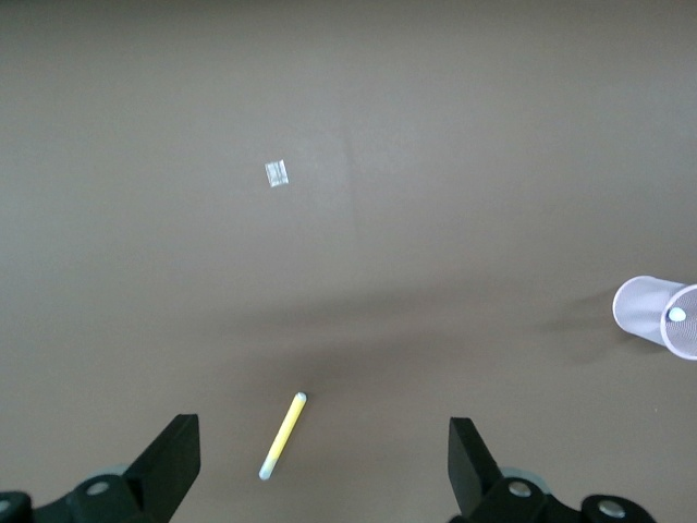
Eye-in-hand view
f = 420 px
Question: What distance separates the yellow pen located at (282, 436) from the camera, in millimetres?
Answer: Roughly 575 mm.

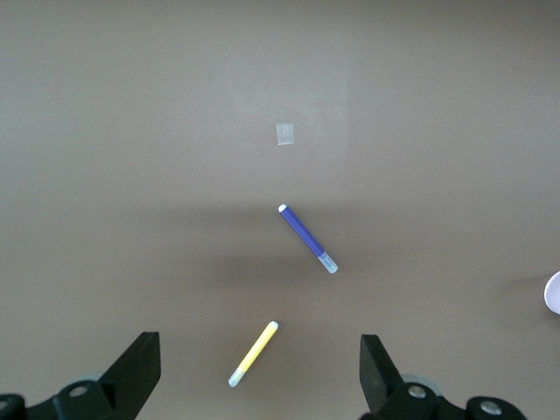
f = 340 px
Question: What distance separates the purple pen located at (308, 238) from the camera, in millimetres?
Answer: Roughly 518 mm.

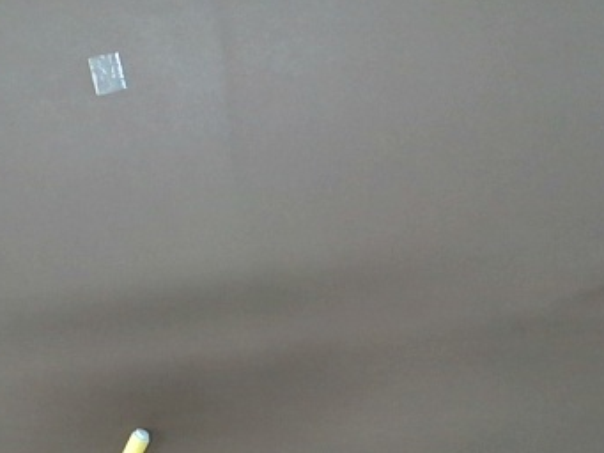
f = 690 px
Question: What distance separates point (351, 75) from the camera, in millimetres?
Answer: Roughly 560 mm.

